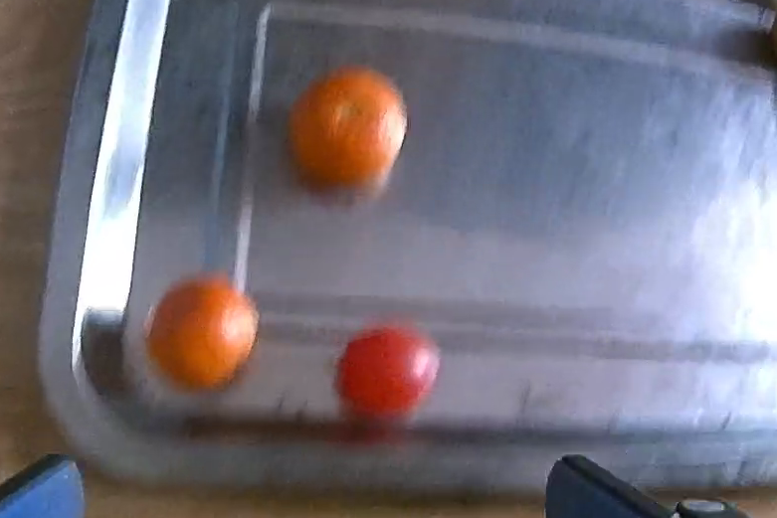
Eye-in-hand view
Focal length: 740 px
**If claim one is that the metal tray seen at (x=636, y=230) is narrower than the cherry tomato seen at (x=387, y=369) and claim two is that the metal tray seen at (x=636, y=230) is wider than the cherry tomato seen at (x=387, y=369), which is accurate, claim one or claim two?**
claim two

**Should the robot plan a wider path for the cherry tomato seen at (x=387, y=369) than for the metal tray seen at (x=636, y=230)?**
no

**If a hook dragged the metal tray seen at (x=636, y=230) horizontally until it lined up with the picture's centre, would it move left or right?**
left

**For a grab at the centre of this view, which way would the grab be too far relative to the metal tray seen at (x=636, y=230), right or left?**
left

